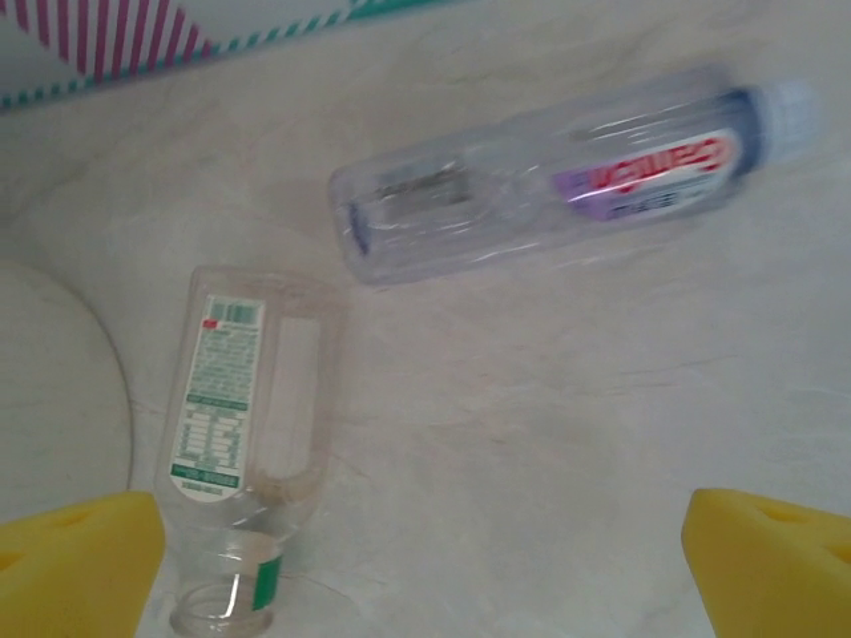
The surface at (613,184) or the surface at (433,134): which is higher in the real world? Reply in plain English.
It's the surface at (613,184).
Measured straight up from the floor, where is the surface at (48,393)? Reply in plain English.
Its height is 53 millimeters.
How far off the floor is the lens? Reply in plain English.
It's 238 millimeters up.
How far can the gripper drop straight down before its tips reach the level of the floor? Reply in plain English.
The tips are 143 millimeters up.
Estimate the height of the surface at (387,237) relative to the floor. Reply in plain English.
Its height is 32 millimeters.
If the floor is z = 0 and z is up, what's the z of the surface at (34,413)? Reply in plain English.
Its height is 60 millimeters.
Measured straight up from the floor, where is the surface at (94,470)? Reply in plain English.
It's 28 millimeters up.
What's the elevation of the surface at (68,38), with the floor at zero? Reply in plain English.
Its height is 21 millimeters.
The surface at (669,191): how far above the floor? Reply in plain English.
It's 46 millimeters up.
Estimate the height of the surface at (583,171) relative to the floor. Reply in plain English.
Its height is 54 millimeters.
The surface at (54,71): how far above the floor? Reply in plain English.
Its height is 0 millimeters.
